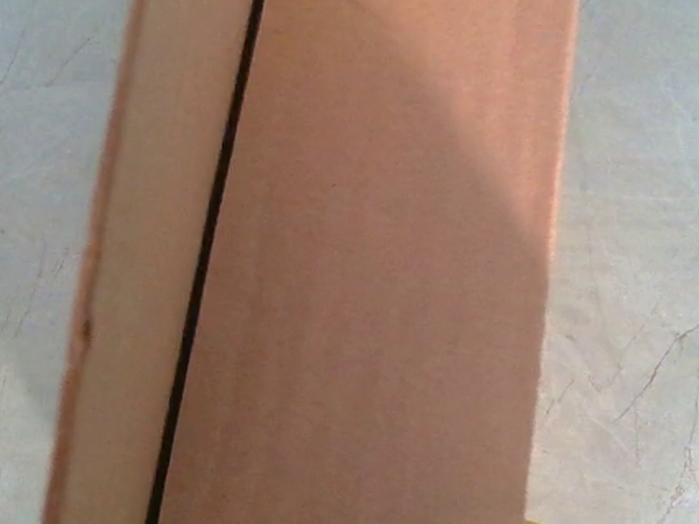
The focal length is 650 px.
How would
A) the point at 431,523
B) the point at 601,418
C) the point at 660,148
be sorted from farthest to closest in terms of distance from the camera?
the point at 660,148 > the point at 601,418 > the point at 431,523

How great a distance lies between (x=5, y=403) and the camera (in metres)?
0.171

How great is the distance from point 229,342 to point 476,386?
28 mm

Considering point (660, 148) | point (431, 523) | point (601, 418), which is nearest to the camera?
point (431, 523)

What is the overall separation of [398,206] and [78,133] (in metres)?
0.150

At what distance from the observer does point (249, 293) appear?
0.237 ft

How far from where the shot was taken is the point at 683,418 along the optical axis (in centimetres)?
17.0

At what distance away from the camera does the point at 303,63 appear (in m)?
0.079

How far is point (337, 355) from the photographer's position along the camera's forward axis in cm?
7.2

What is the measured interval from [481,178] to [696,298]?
12.8cm

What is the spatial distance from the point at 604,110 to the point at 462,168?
0.438 ft

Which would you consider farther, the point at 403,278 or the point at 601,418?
the point at 601,418

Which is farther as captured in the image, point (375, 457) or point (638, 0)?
point (638, 0)

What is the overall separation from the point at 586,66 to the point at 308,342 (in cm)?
15.9

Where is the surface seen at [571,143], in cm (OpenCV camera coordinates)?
(6.2, -3.3, 19.1)

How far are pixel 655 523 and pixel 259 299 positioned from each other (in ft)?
0.458

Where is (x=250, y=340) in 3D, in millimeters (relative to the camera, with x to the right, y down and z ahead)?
(-11, 9, 71)

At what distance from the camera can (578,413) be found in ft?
0.559

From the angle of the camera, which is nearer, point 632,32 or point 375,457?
point 375,457

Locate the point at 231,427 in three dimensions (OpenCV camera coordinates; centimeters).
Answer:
(-1.3, 1.8, 6.9)

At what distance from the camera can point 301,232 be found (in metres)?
0.074

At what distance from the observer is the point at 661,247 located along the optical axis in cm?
18.2

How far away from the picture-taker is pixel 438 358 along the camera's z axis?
7.3 centimetres
